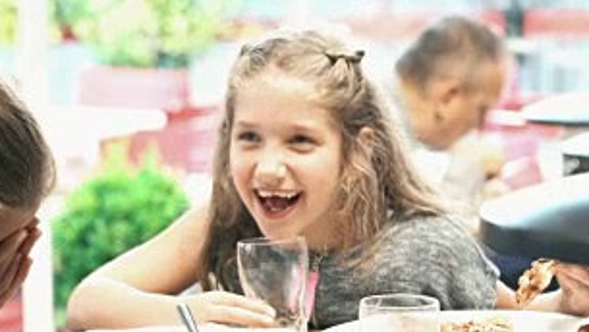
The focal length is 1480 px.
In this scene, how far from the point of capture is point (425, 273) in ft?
7.74

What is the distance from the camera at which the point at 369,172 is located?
2.45 m

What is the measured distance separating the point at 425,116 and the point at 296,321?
2110 millimetres

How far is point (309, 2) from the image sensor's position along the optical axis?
15.2 feet

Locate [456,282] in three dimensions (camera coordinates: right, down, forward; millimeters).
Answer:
(257, 186, 2370)

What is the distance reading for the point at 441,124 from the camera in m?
4.08

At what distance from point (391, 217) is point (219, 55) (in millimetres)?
2190

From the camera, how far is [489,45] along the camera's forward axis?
4.24 metres

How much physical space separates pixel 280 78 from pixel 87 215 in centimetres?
204

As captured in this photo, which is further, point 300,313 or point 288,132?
point 288,132

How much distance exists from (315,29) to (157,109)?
2.05 metres

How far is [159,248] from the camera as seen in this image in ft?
7.98

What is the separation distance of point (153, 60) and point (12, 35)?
45 cm

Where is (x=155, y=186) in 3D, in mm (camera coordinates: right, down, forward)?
(-414, 60, 4406)

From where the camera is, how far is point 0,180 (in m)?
1.74

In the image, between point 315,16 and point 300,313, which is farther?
point 315,16

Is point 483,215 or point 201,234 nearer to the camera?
point 483,215

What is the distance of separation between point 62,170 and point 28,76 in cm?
31

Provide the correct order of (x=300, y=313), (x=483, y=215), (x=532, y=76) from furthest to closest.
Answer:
(x=532, y=76)
(x=300, y=313)
(x=483, y=215)

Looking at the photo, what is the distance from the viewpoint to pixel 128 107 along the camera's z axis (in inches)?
180

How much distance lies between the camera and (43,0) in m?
4.34

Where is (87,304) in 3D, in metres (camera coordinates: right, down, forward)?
(-0.31, 0.21, 2.24)

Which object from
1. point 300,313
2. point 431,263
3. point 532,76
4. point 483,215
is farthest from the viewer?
point 532,76
